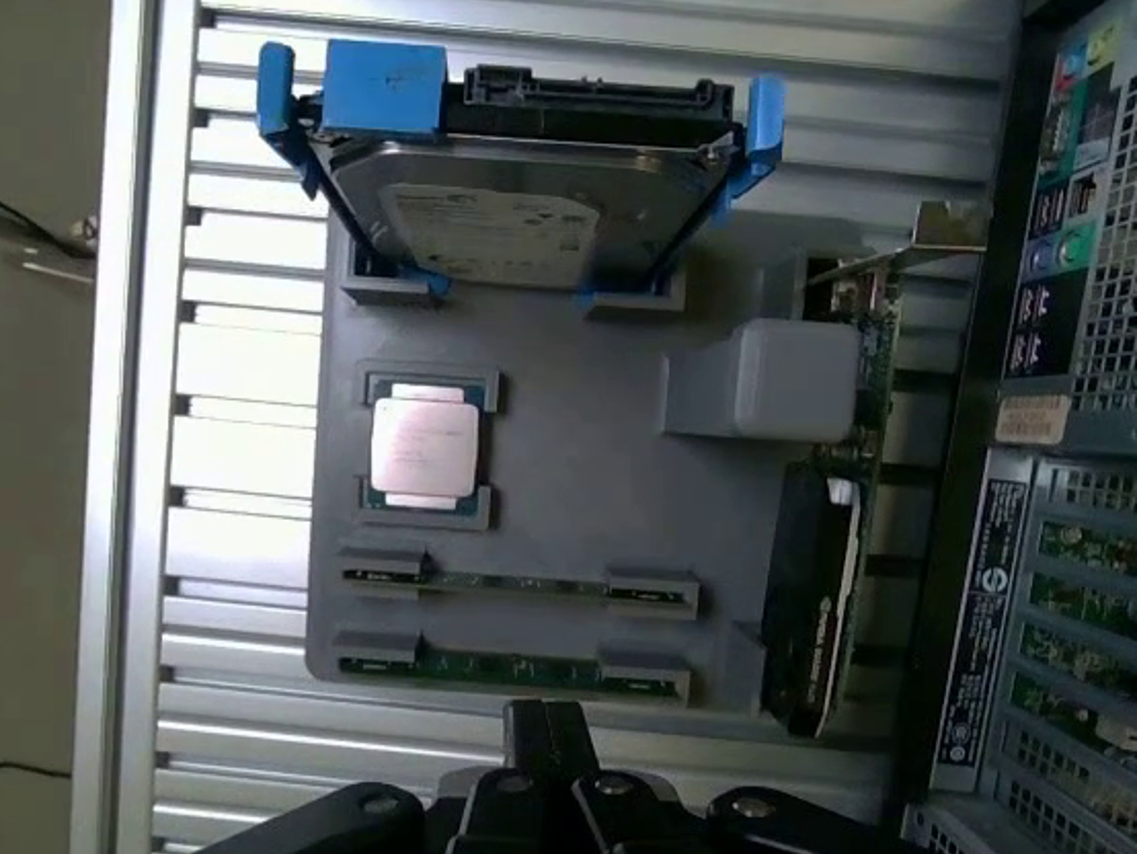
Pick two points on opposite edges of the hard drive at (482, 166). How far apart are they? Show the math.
Actual span ≈ 11.4 cm
Edges: (276, 149), (748, 189)
Apparent span = √((748 - 276)² + (189 - 149)²) = 474 px
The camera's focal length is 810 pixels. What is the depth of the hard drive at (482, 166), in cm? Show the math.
Distance = focal length × actual span / apparent span = 810 × 11.4 / 474 = 19.5 cm
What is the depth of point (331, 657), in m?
0.326
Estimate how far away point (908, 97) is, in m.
0.327
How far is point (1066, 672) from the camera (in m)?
0.289
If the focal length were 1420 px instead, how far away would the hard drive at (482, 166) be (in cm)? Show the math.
Distance = focal length × actual span / apparent span = 1420 × 11.4 / 474 = 34.2 cm
